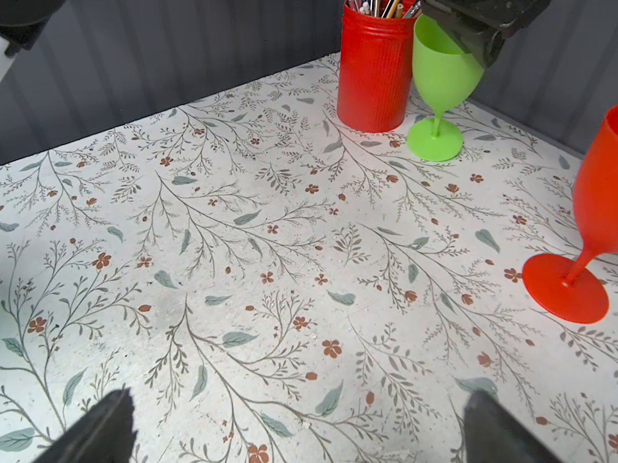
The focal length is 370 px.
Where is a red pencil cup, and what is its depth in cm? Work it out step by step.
Pixel: (375, 40)
Edges: (370, 132), (379, 19)
Apparent size = √((379 - 370)² + (132 - 19)²) = 113 px
Real size ≈ 14.6 cm
Depth = focal length × real size / apparent size = 370 × 14.6 / 113 = 47.8 cm
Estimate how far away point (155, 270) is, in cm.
38.8
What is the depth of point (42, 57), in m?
0.513
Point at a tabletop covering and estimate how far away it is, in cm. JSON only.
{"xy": [231, 257], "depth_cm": 39.8}
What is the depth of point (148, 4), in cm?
55.4
